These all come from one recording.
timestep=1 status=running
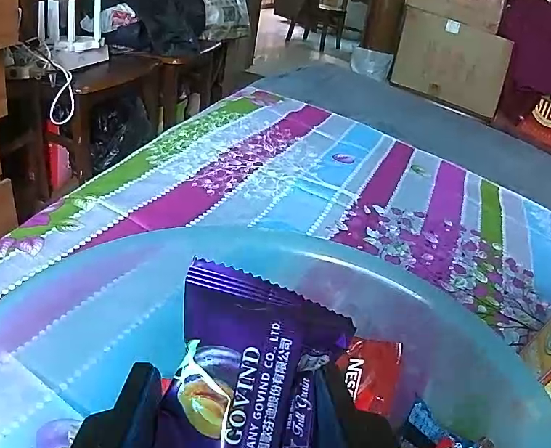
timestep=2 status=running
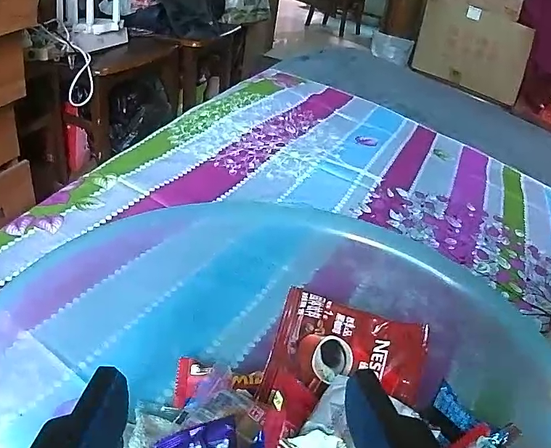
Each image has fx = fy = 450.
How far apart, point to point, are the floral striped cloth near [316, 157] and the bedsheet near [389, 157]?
About 13.7cm
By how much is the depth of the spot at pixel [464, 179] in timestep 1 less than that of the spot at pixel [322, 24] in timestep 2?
342.5cm
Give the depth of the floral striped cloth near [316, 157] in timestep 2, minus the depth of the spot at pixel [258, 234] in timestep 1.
32.9cm
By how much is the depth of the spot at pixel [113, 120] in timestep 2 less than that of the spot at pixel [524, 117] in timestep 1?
28.8cm
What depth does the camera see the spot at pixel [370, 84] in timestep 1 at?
About 125.0cm
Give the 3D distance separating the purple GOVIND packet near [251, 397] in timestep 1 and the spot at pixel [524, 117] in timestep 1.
About 180.8cm
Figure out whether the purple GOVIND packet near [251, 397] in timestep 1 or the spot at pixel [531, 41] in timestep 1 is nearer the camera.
The purple GOVIND packet near [251, 397] in timestep 1
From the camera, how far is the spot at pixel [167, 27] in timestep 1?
About 150.2cm
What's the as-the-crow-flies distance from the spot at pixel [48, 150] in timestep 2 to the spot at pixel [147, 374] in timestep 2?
About 125.3cm
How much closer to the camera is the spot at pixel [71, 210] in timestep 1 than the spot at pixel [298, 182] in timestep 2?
9.3cm
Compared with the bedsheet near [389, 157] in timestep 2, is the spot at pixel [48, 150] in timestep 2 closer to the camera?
No
